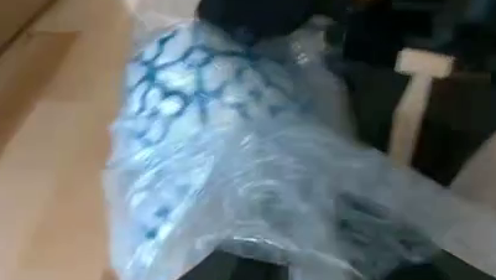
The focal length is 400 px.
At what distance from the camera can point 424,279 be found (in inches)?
2.36

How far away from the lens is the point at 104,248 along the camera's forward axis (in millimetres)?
201

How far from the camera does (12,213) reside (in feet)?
0.72

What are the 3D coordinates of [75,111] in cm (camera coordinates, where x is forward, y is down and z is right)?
(26.0, -1.8, -10.8)

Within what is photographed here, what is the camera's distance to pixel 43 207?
0.22 metres

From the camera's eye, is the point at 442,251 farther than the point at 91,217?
No

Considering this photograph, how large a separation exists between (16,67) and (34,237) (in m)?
0.14

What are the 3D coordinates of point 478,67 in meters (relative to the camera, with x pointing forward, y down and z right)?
(0.122, -0.023, 0.073)

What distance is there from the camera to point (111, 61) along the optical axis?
285 millimetres

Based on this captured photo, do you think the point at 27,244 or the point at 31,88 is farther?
the point at 31,88

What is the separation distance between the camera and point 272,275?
0.212 ft

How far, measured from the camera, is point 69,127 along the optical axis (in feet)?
0.83

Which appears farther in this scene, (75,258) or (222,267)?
(75,258)

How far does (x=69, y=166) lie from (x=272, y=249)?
193 millimetres

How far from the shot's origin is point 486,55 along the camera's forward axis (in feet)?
0.38

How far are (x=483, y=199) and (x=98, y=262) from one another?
18.9 centimetres

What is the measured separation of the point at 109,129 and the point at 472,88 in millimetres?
198

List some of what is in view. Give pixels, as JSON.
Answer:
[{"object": "mug", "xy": [202, 98]}]
